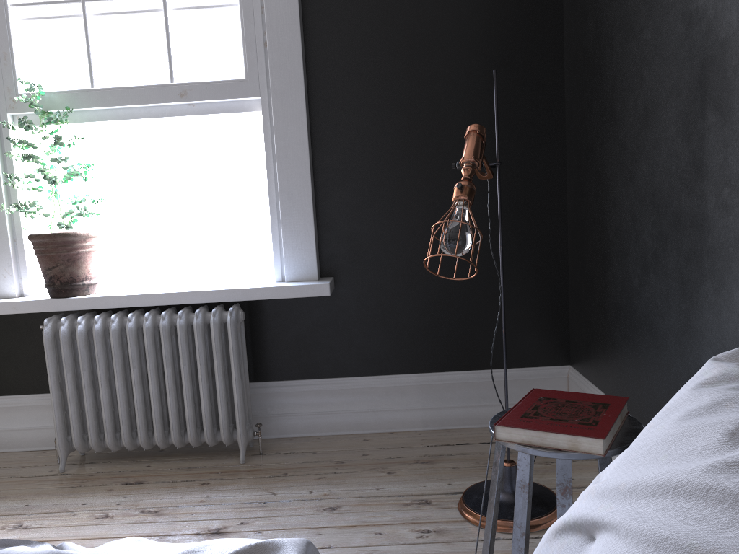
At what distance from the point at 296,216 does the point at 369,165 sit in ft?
1.64

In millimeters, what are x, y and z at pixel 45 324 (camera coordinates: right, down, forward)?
(-1667, 177, 3288)

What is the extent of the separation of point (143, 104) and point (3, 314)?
133 centimetres

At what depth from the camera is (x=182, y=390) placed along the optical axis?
350 cm

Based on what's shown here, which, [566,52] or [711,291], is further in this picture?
[566,52]

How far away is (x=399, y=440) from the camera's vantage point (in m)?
3.54

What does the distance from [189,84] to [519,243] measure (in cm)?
198

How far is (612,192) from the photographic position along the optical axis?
2.84 m

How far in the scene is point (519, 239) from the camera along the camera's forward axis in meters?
3.57

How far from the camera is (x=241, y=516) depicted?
2.77 metres

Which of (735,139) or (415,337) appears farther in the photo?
(415,337)

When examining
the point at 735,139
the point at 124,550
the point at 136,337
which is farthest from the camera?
the point at 136,337

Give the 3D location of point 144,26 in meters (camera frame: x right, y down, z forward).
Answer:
(-1.19, -1.39, 3.37)

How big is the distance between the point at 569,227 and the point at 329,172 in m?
1.36

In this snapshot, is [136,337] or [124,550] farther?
[136,337]

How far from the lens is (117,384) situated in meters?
3.31

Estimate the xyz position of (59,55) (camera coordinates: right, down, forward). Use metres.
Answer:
(-1.65, -1.24, 3.40)

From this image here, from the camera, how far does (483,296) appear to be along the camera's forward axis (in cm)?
361

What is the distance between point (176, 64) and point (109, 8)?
0.45 m

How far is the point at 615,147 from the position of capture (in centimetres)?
277

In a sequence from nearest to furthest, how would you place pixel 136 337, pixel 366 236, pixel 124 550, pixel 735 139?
pixel 124 550, pixel 735 139, pixel 136 337, pixel 366 236

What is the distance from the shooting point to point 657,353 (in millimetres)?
2468

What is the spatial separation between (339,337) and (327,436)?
1.89ft
